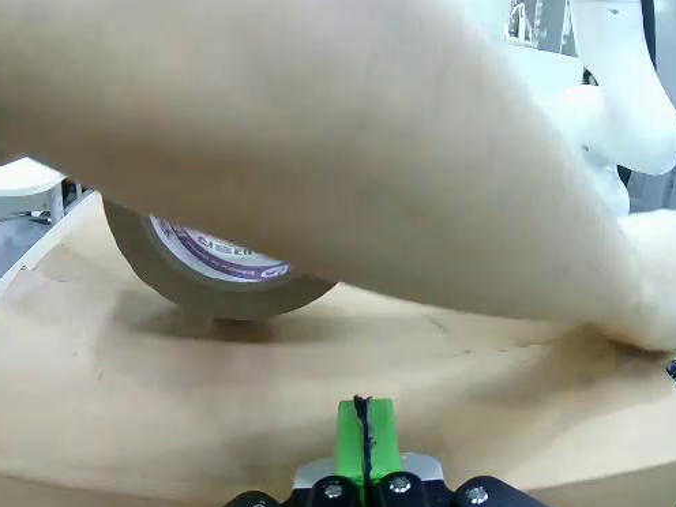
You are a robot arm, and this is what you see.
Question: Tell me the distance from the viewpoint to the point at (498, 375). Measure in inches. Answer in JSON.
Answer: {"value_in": 8.2}

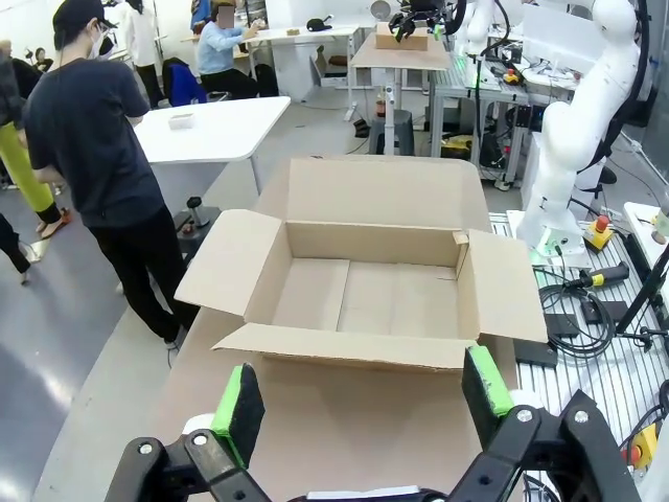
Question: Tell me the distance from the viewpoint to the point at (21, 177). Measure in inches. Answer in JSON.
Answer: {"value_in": 84.9}

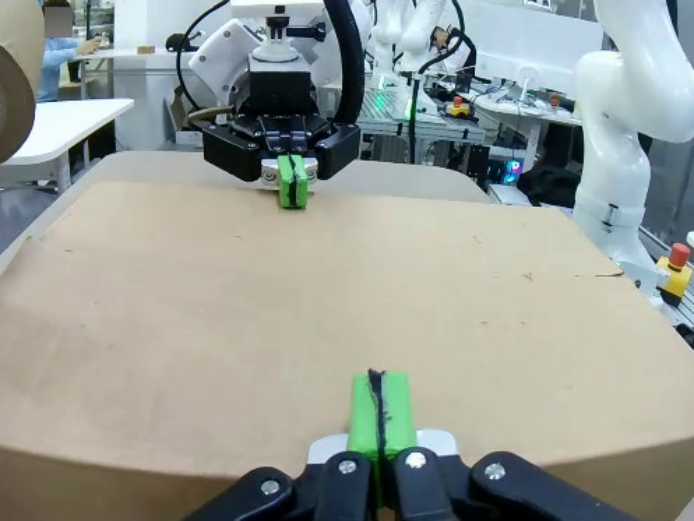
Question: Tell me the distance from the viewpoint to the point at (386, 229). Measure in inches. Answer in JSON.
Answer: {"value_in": 12.1}

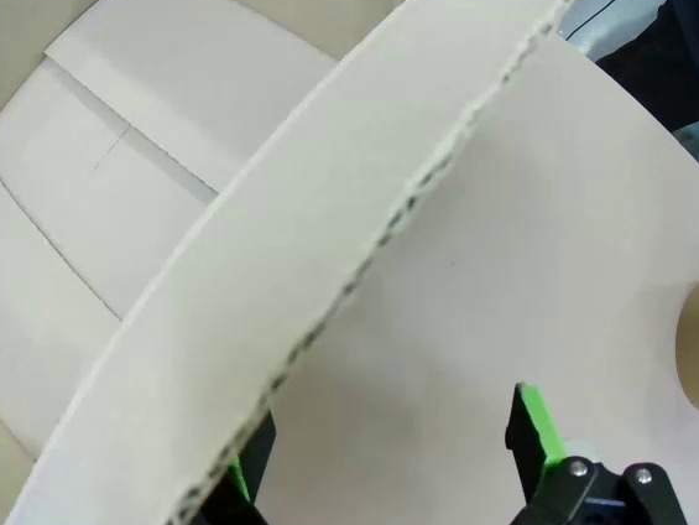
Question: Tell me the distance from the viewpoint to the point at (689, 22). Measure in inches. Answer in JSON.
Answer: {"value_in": 19.6}

